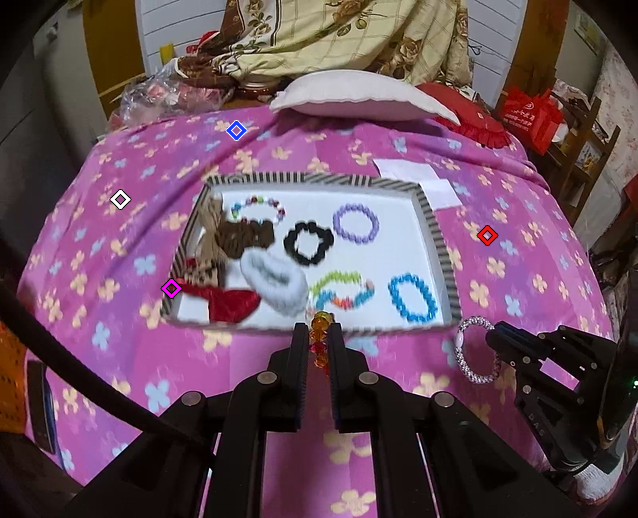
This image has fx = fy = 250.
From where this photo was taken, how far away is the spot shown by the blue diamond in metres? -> Approx. 0.482m
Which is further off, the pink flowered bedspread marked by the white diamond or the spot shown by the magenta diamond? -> The pink flowered bedspread marked by the white diamond
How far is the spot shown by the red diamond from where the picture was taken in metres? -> Approx. 0.354m
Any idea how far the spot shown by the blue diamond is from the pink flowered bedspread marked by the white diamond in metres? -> Approx. 0.303m
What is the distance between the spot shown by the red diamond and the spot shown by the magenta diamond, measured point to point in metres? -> Approx. 0.483m
